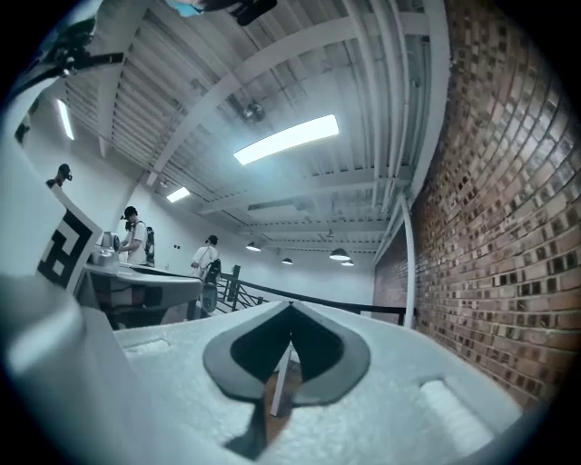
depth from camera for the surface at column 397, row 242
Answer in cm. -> 242.9 centimeters
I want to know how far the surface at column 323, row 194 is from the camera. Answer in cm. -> 278.3 centimeters
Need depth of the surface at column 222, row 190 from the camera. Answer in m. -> 3.204 meters
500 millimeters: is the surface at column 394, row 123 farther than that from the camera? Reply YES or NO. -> YES
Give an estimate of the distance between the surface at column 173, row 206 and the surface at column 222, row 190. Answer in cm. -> 192.0 centimeters
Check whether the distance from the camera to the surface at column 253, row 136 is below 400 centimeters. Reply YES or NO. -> YES
